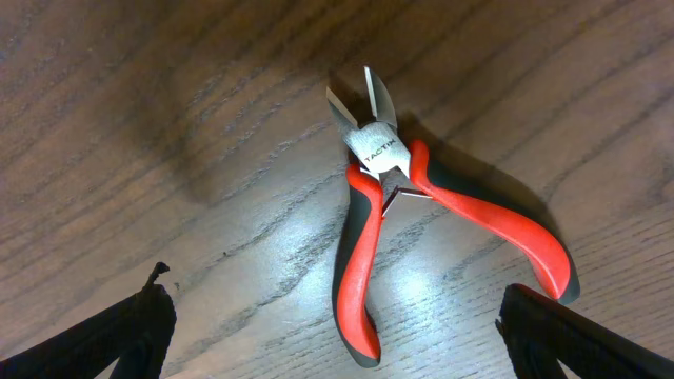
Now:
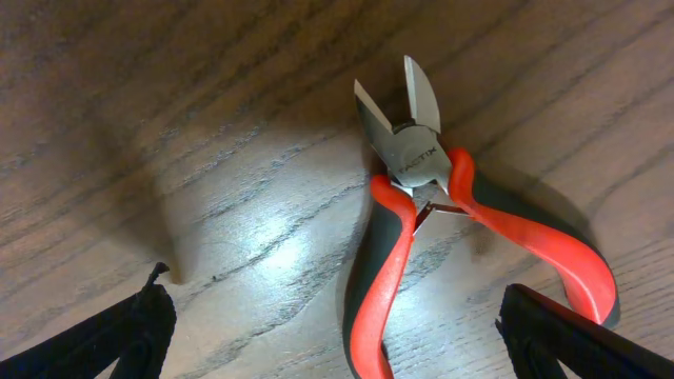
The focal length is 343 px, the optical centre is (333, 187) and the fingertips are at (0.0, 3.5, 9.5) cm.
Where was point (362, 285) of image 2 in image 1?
[343, 260]
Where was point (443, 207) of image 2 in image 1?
[408, 190]
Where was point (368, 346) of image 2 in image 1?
[353, 318]
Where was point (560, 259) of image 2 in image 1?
[521, 240]
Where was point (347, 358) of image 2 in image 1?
[338, 330]
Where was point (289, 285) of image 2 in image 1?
[286, 261]
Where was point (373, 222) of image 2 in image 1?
[351, 204]
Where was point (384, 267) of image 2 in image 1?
[359, 243]
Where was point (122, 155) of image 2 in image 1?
[152, 151]
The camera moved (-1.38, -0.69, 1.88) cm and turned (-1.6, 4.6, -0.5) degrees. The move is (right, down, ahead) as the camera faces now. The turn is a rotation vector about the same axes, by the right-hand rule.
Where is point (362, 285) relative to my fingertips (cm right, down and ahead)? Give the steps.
Match in image 1: (343, 260)
Lens distortion: small
Corrected for the turn = (343, 260) rotated by (1.6, -4.6, 0.5) degrees = (315, 250)
Parallax in x = 315 − 362 = -47 px
Pixels from centre = 315 − 333 = -18 px
Depth = (focal length × move right − pixels from centre × move ahead) / parallax = (343 × (-1.38) − (-18) × 1.88) / (-47) = (-473.34 − (-33.84)) / (-47) = -439.5 / (-47) = 9.4 cm
Right of the camera = (x − centre x) × depth / focal length = (362 − 333) × 9.4 / 343 = 0.8 cm
Down from the camera = (y − centre y) × depth / focal length = (285 − 187) × 9.4 / 343 = 2.7 cm
Offset = (right, down, depth) − fingertips = (0.8, 2.7, 9.4) − (0.0, 3.5, 9.5) = (0.8, -0.8, -0.1) cm
Would the fingertips close on that exact spot? yes
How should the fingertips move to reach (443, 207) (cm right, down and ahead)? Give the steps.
Match in image 1: (408, 190)
Lens distortion: small
Corrected for the turn = (408, 190) rotated by (1.6, -4.6, 0.5) degrees = (380, 181)
Parallax in x = 380 − 443 = -63 px
Pixels from centre = 380 − 333 = 47 px
Depth = (focal length × move right − pixels from centre × move ahead) / parallax = (343 × (-1.38) − 47 × 1.88) / (-63) = (-473.34 − 88.36) / (-63) = -561.7 / (-63) = 8.9 cm
Right of the camera = (x − centre x) × depth / focal length = (443 − 333) × 8.9 / 343 = 2.9 cm
Down from the camera = (y − centre y) × depth / focal length = (207 − 187) × 8.9 / 343 = 0.5 cm
Offset = (right, down, depth) − fingertips = (2.9, 0.5, 8.9) − (0.0, 3.5, 9.5) = (2.9, -3.0, -0.6) cm
Would the fingertips close on that exact spot? no
